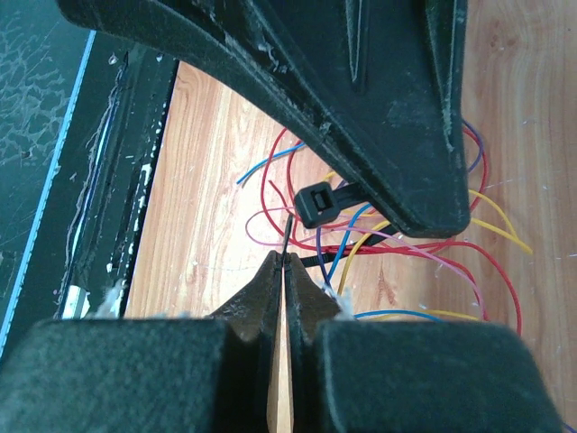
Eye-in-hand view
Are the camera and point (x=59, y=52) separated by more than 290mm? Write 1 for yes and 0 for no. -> 1
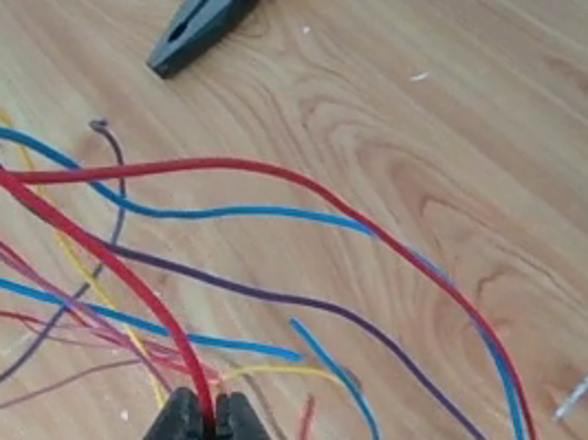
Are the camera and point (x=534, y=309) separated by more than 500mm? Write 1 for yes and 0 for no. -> 0
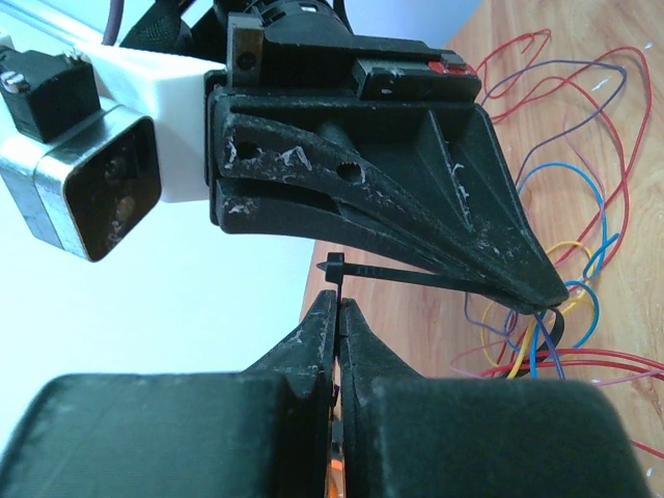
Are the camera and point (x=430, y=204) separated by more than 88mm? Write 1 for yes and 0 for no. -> 1
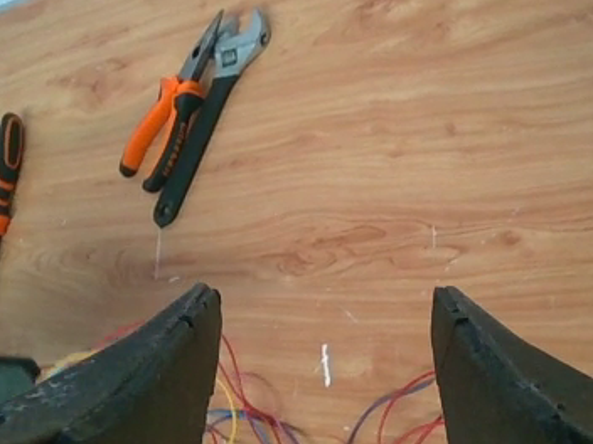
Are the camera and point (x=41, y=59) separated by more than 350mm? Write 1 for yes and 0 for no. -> 1
